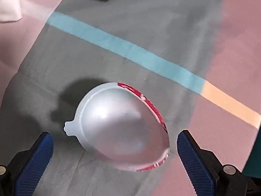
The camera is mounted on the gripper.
lens-to-foil lid at pixel <121, 124> distance: 0.132 m.
required jaw opening for the foil lid at pixel <121, 124>: 0.052 m.
the foil lid at pixel <121, 124> to the bench at pixel <176, 21> straight line: 0.113 m.
the bench at pixel <176, 21> distance from viewpoint: 0.162 m.
